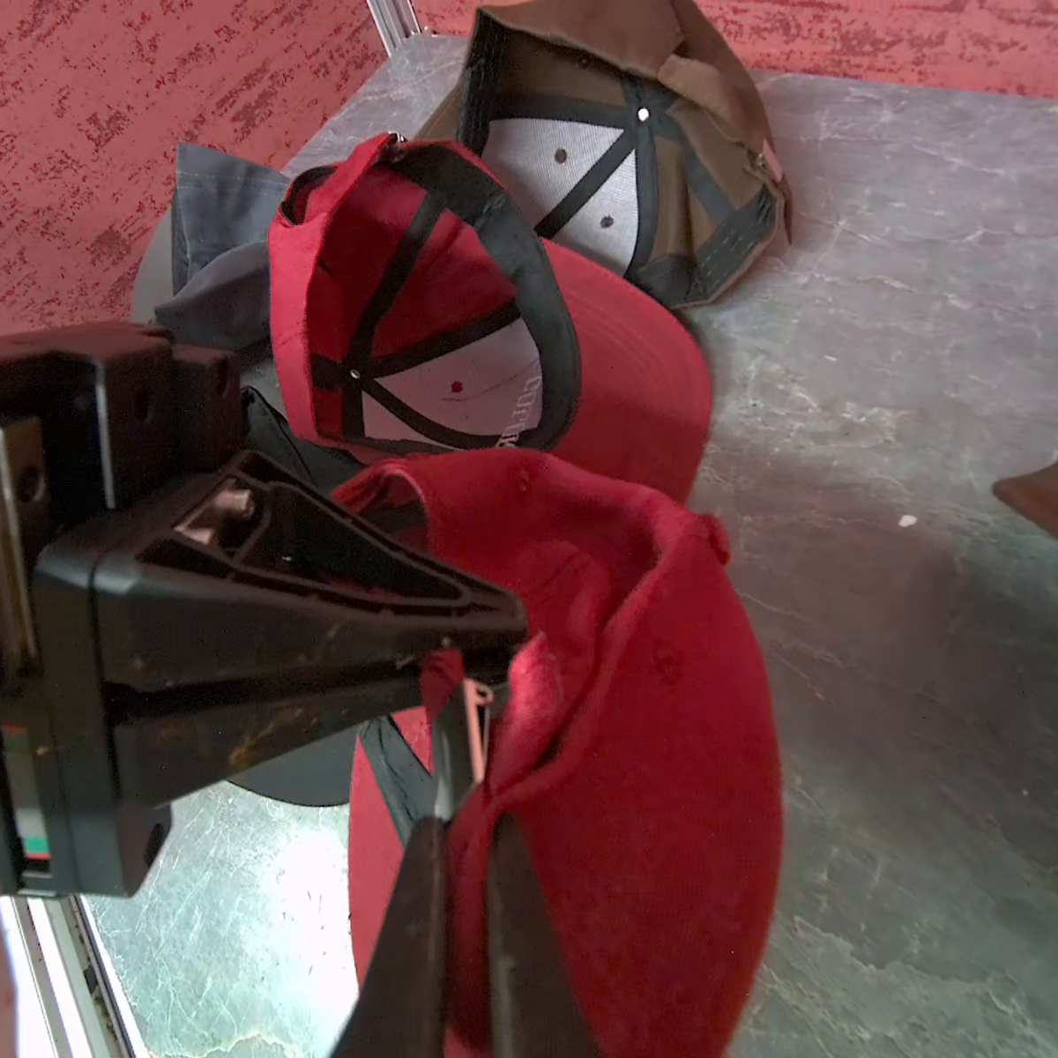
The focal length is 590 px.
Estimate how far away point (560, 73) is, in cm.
38.5
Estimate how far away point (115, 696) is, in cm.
10.5
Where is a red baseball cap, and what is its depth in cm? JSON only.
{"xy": [454, 336], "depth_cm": 40.9}
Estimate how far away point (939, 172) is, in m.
0.361
